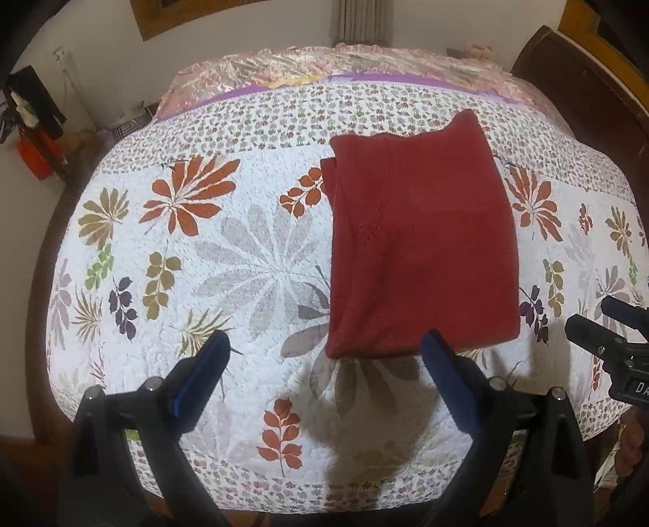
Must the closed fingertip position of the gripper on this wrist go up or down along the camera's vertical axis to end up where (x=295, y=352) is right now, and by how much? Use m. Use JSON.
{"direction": "down", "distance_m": 0.051}

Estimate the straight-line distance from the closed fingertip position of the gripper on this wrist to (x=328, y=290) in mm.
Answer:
125

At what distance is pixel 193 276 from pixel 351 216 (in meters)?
0.191

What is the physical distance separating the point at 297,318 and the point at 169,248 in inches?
7.51

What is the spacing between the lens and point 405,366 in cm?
22.8

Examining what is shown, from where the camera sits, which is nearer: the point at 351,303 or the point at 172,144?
the point at 351,303

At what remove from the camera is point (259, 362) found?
23.3cm

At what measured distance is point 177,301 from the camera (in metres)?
0.252

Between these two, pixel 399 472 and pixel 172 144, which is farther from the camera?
pixel 172 144

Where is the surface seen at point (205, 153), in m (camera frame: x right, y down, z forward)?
(-0.189, -0.177, 0.326)

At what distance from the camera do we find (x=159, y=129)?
387 mm

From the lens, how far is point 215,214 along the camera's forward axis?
29.1cm

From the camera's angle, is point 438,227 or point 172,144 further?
point 172,144

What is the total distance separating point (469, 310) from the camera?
0.208 m

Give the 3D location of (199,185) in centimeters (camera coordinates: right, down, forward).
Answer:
(-18.0, -11.5, 30.7)

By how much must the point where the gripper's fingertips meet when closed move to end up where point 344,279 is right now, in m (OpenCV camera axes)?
(0.016, -0.024, 0.081)

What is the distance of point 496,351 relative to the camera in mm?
216

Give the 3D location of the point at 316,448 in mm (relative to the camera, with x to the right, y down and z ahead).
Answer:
(-10, 192, 210)

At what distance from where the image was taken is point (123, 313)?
0.841 ft

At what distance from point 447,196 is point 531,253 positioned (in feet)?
0.526

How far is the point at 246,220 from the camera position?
0.945ft

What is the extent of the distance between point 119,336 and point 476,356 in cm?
45.2

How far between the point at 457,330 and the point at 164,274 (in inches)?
13.19

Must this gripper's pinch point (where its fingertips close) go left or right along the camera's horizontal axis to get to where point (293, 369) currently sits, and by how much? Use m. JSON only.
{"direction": "left", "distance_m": 0.032}

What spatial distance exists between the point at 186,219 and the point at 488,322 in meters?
0.377
